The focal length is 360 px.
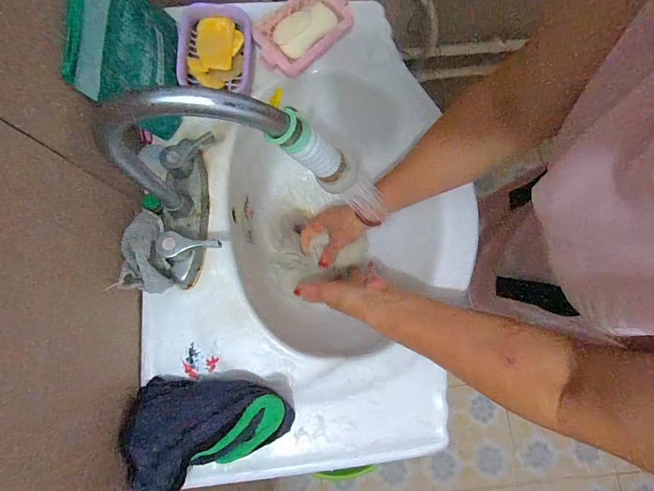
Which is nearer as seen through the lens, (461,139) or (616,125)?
(616,125)

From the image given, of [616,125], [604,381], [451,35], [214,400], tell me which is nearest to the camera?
[616,125]

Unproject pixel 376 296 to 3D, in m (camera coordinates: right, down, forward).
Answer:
(0.056, 0.058, 0.408)

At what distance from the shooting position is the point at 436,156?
412 mm

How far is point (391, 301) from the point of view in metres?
0.399

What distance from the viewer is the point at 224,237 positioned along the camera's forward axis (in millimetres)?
442

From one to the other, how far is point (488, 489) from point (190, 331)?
44.33 inches

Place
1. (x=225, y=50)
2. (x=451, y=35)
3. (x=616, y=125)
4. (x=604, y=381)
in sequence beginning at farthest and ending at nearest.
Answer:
(x=451, y=35)
(x=225, y=50)
(x=604, y=381)
(x=616, y=125)

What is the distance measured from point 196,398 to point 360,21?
522 millimetres

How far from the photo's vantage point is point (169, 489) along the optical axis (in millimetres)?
353

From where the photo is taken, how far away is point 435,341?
1.167 ft

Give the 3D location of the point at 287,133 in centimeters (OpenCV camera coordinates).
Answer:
(-2.8, -7.9, 25.3)

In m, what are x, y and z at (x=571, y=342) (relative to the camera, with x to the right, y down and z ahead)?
(0.205, 0.081, 0.302)

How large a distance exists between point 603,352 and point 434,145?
0.832 ft

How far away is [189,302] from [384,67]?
1.350 ft

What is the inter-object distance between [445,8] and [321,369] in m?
0.755

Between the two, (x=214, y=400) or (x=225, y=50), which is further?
(x=225, y=50)

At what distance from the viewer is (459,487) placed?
3.581ft

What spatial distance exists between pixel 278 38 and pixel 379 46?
0.141 metres

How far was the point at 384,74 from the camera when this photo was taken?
513 millimetres

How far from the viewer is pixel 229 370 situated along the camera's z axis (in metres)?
0.413

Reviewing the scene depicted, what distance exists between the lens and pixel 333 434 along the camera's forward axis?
402 mm

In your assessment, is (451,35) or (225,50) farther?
(451,35)
